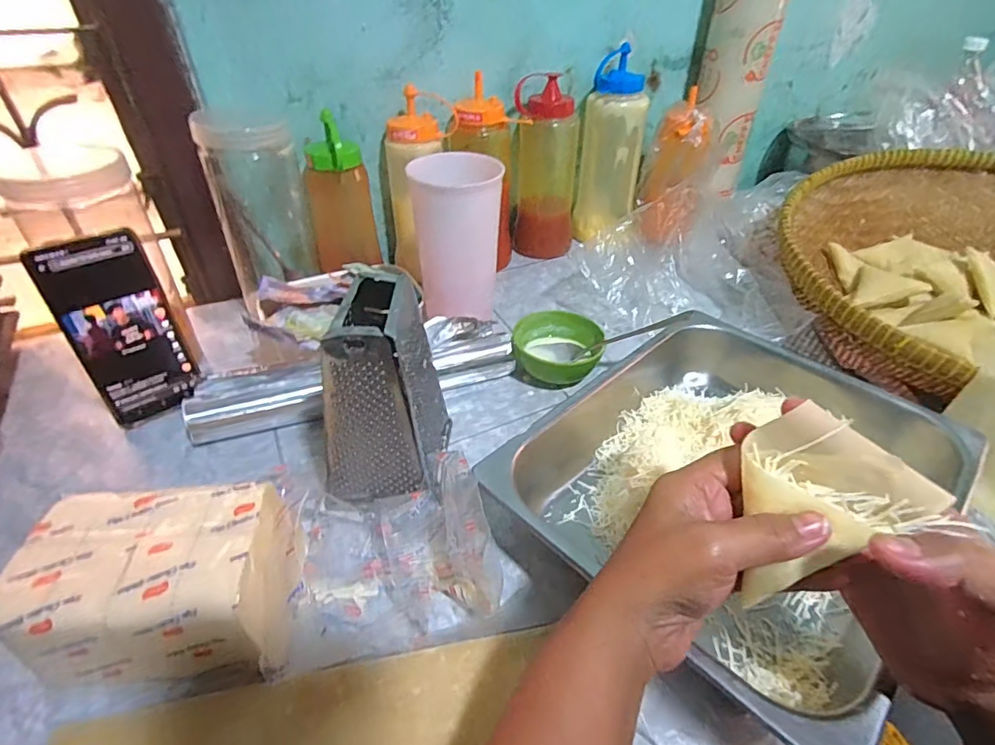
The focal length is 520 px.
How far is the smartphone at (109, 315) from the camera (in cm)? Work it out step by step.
Opposite edges: (73, 240), (171, 408)
True size across the view ≈ 16.7 cm
Apparent size = √((171 - 73)² + (408 - 240)²) = 194 px
Depth = focal length × true size / apparent size = 520 × 16.7 / 194 = 44.8 cm
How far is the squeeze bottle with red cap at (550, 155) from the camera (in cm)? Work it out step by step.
Opposite edges: (548, 72), (547, 260)
True size across the view ≈ 26.0 cm
Apparent size = √((548 - 547)² + (260 - 72)²) = 188 px
Depth = focal length × true size / apparent size = 520 × 26.0 / 188 = 71.9 cm
